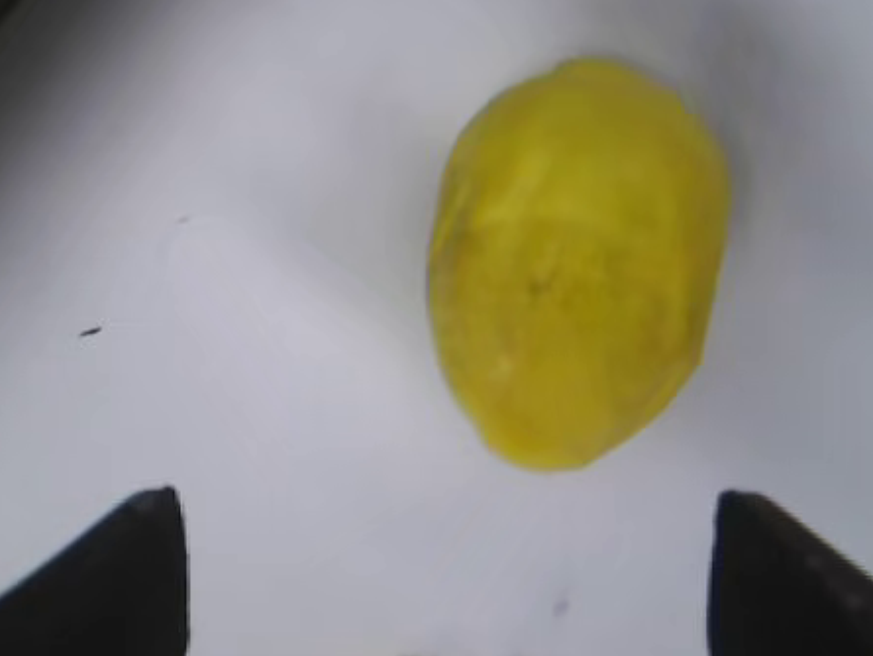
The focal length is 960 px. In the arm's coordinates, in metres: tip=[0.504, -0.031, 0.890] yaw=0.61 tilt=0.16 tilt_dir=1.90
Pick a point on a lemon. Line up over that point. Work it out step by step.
Lemon: pixel (579, 224)
Where the gripper would land: (417, 347)
Error right in the image: about 0.023 m
Error up in the image: about 0.036 m
Image right, in the arm's axes = (cos(yaw), sin(yaw)) = (cos(0.61), sin(0.61)) = (0.820, 0.573)
Image up, in the arm's axes = (-sin(yaw), cos(yaw)) = (-0.573, 0.820)
Move = error right * image right + error up * image up = 0.023 * (0.820, 0.573) + 0.036 * (-0.573, 0.820) = (-0.002, 0.043) m
Goal = tip + move = (0.504, -0.031) + (-0.002, 0.043) = (0.502, 0.012) m
Length of the move = sqrt((-0.002)^2 + 0.043^2) = 0.043 m
Lined up before the move (within 0.02 m)? 0.043 >= 0.02, so no
